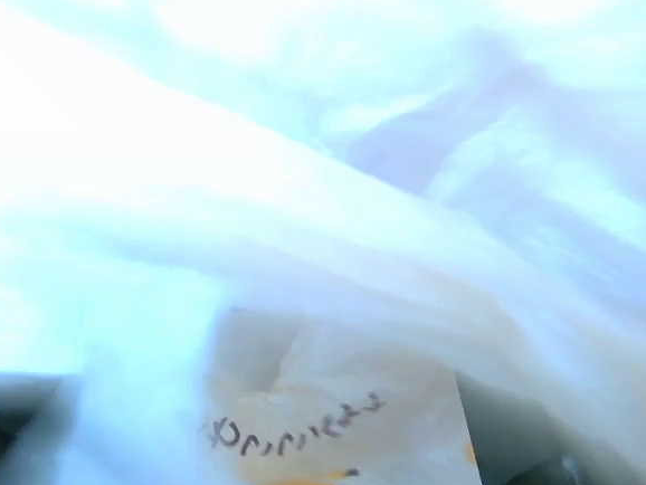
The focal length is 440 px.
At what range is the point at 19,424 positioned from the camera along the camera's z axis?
2.75 inches

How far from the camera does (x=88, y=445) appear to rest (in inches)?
3.51

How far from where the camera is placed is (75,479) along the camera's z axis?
0.084m

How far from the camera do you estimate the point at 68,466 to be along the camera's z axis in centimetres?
8.2

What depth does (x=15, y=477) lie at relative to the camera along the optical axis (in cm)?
6.9

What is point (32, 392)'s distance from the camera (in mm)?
74

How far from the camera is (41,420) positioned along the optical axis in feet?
0.246

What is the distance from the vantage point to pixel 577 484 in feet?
0.235

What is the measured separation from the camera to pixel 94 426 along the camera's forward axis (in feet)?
0.300
